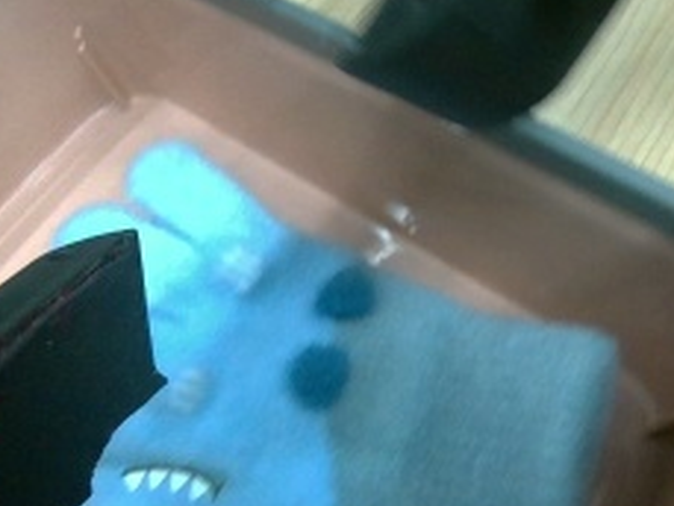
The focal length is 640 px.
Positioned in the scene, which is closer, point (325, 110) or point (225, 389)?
point (225, 389)

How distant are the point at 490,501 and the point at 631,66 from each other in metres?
0.185

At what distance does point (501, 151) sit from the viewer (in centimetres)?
14.2

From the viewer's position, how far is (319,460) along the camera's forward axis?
0.133 metres

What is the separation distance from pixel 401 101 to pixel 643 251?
0.065 metres

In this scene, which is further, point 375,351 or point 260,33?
point 260,33

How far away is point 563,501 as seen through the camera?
117 millimetres

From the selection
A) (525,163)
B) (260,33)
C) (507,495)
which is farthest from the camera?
(260,33)

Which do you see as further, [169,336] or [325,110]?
[325,110]

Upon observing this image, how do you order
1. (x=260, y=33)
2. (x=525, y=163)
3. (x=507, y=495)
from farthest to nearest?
(x=260, y=33), (x=525, y=163), (x=507, y=495)

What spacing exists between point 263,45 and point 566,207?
9.5cm

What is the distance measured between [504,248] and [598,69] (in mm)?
107

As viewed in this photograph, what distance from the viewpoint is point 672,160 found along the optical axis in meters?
0.216

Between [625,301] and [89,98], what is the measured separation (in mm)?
216

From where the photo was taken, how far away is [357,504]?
128mm

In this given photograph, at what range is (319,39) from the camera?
15.9cm

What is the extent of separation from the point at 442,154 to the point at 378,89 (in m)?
0.023

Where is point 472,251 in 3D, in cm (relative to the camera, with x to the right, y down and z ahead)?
(4.2, -0.1, 19.3)

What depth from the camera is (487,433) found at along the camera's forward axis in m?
0.123

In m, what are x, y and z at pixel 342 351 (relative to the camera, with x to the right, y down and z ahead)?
(0.002, 0.021, 0.138)

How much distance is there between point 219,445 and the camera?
13.9cm

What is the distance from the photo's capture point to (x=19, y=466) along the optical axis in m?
0.059

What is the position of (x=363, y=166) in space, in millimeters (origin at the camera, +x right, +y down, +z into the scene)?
(9, -27, 196)
